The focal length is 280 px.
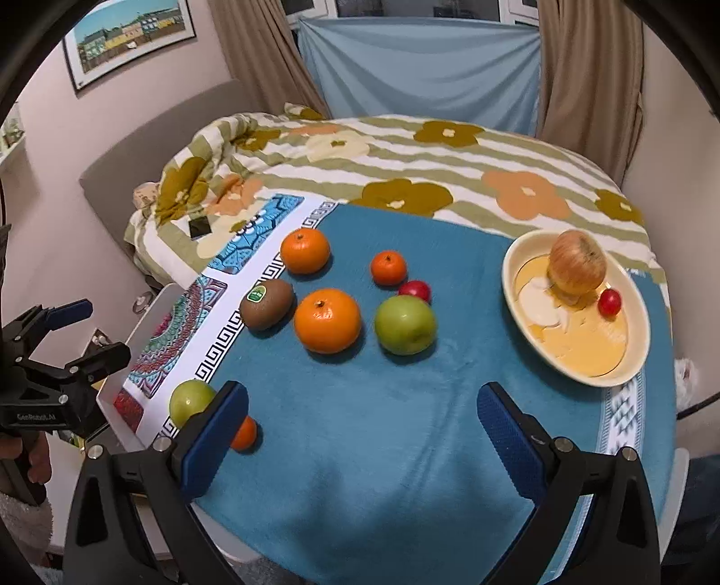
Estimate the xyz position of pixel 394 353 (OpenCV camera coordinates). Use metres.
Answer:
(0.029, 0.039, 0.233)

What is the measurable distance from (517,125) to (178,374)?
5.561 feet

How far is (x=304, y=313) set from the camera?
0.235m

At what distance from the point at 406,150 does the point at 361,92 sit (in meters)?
0.767

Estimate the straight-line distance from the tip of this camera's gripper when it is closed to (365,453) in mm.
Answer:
109

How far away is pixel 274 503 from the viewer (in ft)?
0.590

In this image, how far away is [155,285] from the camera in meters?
1.067

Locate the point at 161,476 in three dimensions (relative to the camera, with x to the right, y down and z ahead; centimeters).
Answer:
(-5.3, 4.5, 4.8)

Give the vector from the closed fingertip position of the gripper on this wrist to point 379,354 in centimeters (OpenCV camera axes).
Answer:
(1.6, 0.7, 12.3)

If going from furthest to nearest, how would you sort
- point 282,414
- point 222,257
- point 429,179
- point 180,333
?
point 429,179
point 222,257
point 180,333
point 282,414

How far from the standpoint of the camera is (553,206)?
619mm

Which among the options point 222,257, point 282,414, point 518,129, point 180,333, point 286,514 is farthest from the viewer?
point 518,129

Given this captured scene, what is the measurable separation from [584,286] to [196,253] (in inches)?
33.62

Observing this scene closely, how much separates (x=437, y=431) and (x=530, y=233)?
0.789ft

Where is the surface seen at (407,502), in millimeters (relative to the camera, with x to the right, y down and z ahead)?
(36, 151, 173)

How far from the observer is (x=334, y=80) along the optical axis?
119.7 centimetres

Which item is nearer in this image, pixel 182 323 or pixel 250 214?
pixel 182 323

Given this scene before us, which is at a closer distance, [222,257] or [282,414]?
[282,414]

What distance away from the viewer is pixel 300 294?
0.307 meters

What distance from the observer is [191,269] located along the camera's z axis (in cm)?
66.4

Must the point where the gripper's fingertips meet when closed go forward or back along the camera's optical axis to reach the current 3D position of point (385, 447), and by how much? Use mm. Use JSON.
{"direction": "forward", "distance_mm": 73}

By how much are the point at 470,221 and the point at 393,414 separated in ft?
1.820

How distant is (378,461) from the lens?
196mm

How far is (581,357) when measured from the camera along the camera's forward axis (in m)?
0.207

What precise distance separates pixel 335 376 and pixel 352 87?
164.3 centimetres

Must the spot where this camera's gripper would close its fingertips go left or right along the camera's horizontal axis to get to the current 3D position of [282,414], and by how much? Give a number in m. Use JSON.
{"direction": "left", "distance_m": 0.071}
